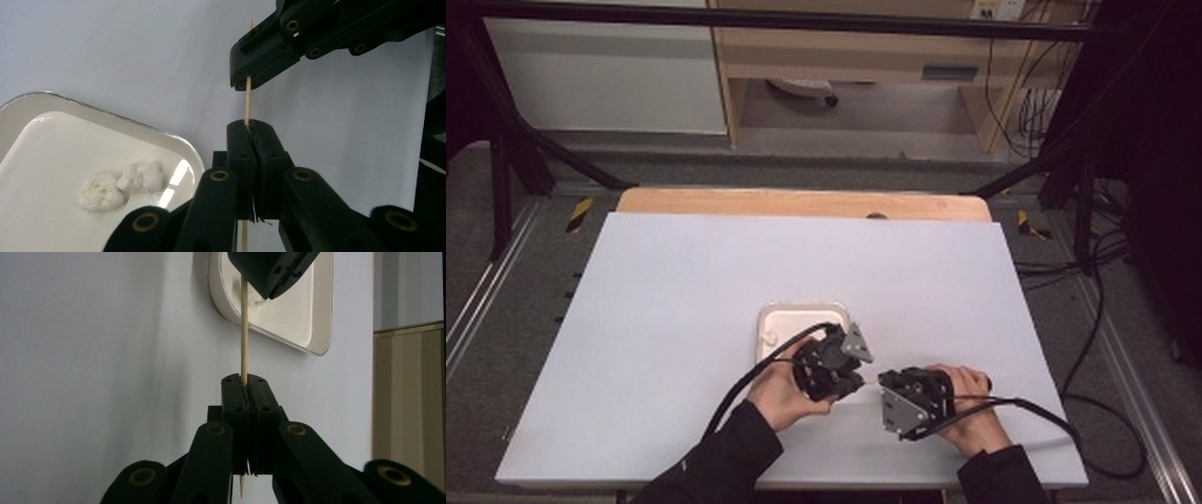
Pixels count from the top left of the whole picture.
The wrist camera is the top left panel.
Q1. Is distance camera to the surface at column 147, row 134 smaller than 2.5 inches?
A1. No

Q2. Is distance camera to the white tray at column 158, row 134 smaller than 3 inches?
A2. No

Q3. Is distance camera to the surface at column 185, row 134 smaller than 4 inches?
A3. No

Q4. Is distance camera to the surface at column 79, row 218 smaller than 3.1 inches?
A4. No

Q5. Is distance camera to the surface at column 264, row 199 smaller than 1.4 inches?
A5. No

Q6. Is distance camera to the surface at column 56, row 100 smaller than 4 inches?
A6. No

